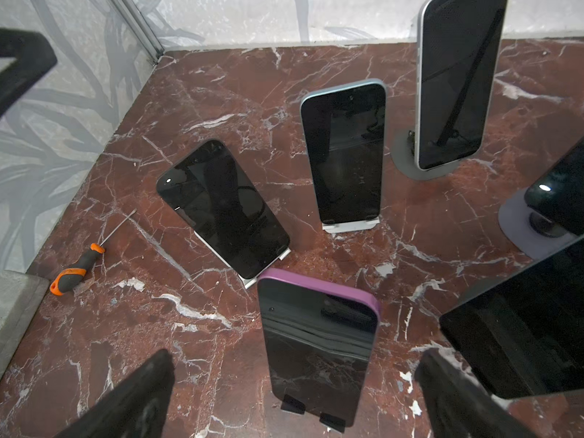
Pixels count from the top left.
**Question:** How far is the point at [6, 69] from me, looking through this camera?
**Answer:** Roughly 0.123 m from the viewpoint.

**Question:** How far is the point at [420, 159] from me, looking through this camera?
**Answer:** Roughly 0.271 m from the viewpoint.

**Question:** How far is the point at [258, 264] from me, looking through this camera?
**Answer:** Roughly 0.291 m from the viewpoint.

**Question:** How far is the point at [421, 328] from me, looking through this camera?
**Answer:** Roughly 0.252 m from the viewpoint.

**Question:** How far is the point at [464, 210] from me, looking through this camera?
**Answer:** Roughly 0.288 m from the viewpoint.

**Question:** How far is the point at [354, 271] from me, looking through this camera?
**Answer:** Roughly 0.289 m from the viewpoint.

